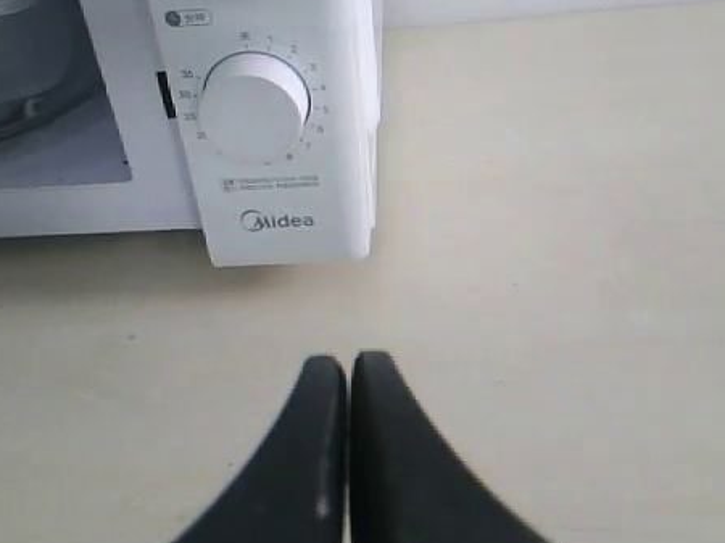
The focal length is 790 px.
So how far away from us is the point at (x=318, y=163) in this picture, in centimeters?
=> approximately 35.5 centimeters
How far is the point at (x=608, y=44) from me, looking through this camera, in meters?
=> approximately 0.603 meters
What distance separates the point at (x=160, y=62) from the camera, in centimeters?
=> approximately 33.7 centimeters
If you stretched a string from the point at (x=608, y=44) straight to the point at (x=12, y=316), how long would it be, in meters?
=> approximately 0.460 meters
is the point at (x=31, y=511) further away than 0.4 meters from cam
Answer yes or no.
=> no
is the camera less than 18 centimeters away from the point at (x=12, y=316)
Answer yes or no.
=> no
